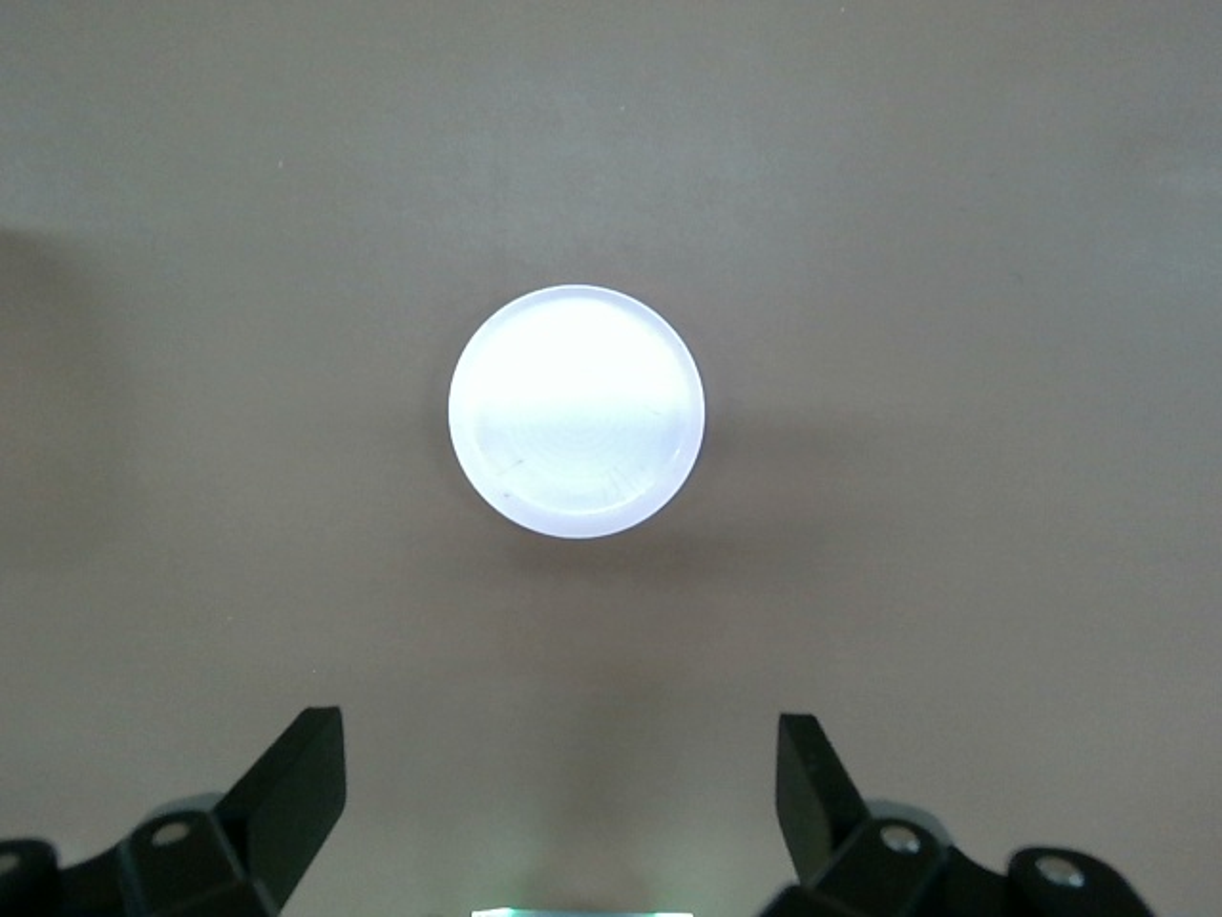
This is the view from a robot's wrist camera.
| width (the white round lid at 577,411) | 18.4cm |
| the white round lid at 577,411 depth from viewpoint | 54.7cm |
